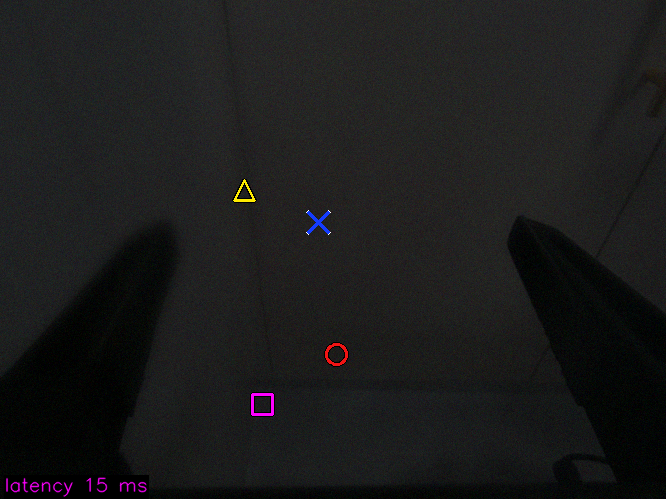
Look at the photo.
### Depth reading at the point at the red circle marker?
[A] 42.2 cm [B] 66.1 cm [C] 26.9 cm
B

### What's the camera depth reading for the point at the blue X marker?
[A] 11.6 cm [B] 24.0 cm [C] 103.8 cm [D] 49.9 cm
D

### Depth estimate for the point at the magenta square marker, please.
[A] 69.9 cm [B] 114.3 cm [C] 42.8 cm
A

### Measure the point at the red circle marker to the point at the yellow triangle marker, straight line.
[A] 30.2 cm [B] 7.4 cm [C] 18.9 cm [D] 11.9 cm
A

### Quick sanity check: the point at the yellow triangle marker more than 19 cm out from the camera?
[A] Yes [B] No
A

